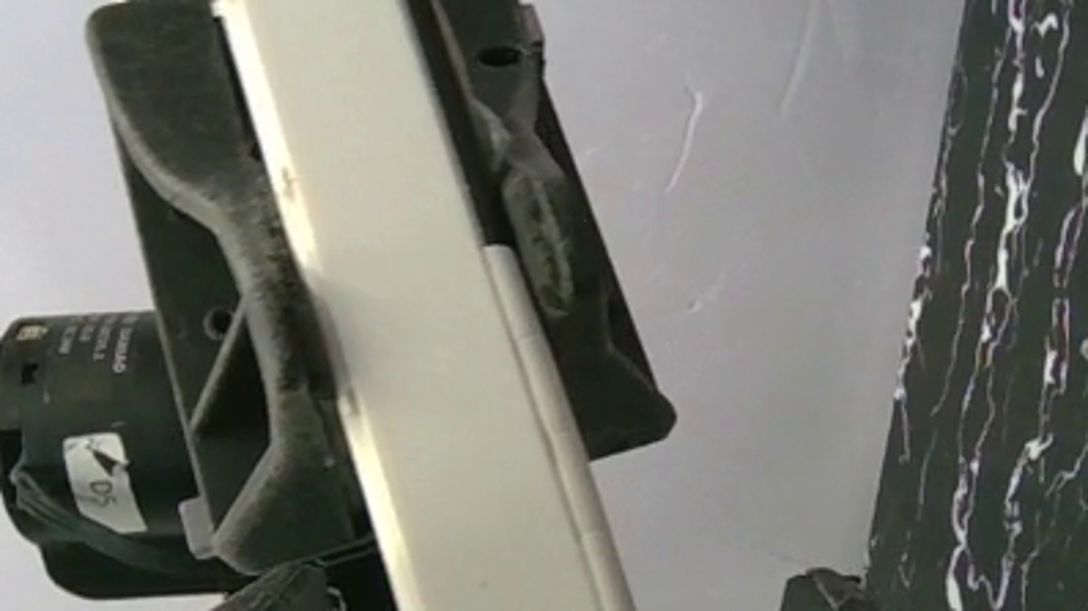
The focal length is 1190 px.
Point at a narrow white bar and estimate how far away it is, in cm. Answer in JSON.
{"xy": [475, 478], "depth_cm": 12.2}
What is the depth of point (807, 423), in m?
0.74
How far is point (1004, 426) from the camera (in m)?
0.59
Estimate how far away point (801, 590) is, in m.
0.14
